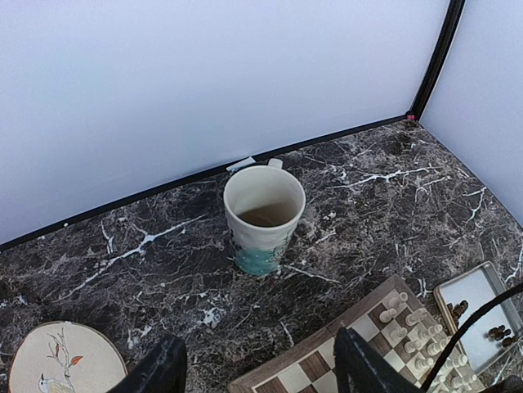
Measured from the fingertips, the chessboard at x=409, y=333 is 0.333 metres away.
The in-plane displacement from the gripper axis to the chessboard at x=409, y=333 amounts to 0.210 metres to the right and 0.211 metres down.
